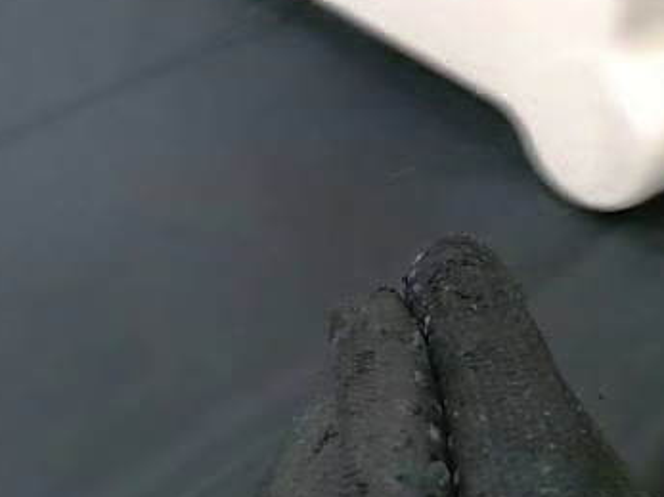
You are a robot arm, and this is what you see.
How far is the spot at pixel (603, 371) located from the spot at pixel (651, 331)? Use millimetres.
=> 21 millimetres or so.
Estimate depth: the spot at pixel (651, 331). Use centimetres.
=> It's about 21.7 centimetres away.
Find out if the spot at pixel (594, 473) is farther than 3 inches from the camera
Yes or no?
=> no
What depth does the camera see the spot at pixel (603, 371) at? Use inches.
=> Close to 8.3 inches.
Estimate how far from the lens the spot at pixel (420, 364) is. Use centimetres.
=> The spot at pixel (420, 364) sits about 7.4 centimetres away.
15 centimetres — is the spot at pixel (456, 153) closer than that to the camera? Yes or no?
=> no
